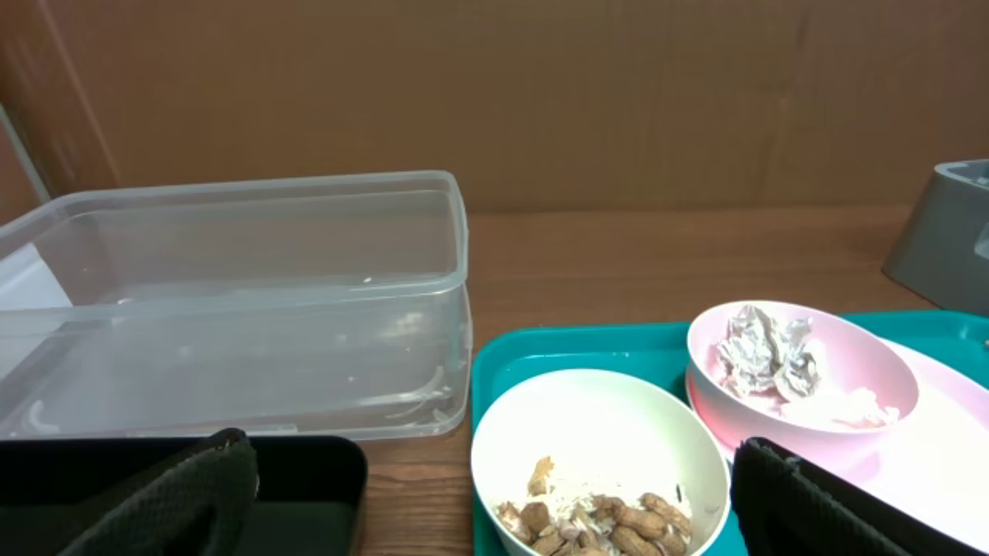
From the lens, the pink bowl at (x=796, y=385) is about 30.4 centimetres away.
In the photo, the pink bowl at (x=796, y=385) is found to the right of the gripper.
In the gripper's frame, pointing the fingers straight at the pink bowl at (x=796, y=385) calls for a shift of 18.4 centimetres to the right and 12.0 centimetres down.
